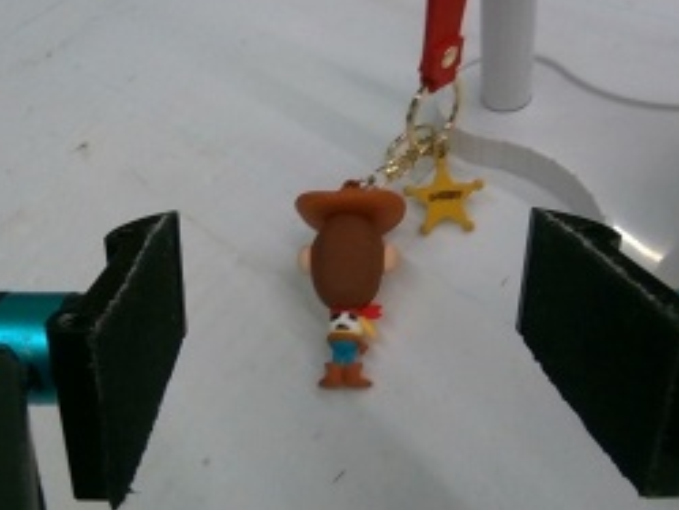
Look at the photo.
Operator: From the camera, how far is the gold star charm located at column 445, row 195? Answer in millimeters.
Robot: About 234 millimeters.
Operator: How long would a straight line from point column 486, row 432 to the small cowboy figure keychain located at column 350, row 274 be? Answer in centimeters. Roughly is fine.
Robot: About 6 centimeters.
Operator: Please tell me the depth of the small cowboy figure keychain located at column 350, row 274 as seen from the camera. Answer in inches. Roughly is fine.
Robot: About 8 inches.
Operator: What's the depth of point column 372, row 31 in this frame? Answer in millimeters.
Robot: About 323 millimeters.
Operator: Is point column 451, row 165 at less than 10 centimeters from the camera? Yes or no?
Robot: No.
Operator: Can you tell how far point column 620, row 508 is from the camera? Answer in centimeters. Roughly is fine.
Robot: About 17 centimeters.
